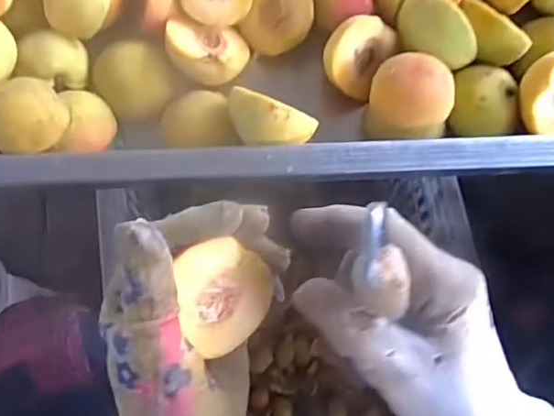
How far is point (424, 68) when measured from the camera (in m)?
0.39

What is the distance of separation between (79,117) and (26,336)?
0.15 m

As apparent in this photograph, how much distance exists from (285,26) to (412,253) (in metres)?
0.25

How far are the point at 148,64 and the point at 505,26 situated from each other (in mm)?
263

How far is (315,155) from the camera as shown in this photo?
0.38 m

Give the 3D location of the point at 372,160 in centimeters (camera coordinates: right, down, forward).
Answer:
(6.4, -3.2, 37.6)

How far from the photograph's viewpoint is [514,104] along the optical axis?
0.41 meters

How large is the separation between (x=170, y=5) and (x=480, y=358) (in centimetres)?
32.4

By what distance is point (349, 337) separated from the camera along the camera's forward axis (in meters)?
0.24

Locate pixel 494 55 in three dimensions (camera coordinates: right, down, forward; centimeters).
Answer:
(16.3, -11.4, 41.5)

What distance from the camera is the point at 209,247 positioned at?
26.7 centimetres

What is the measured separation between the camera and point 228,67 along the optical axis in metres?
0.41

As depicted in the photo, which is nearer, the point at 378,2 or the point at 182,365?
the point at 182,365

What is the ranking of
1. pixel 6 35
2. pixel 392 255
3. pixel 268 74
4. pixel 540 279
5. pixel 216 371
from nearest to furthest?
pixel 392 255, pixel 216 371, pixel 6 35, pixel 268 74, pixel 540 279

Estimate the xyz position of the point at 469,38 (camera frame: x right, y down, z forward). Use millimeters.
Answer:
(138, -122, 400)

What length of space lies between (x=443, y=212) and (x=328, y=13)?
0.24 metres

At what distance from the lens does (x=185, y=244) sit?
0.859ft

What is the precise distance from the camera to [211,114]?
39.7cm

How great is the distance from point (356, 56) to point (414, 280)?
0.720 feet

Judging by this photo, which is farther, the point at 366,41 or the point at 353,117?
the point at 353,117

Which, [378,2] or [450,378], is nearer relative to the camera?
[450,378]

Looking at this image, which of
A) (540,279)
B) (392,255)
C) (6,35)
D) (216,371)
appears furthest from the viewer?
(540,279)

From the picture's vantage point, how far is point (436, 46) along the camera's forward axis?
1.323ft
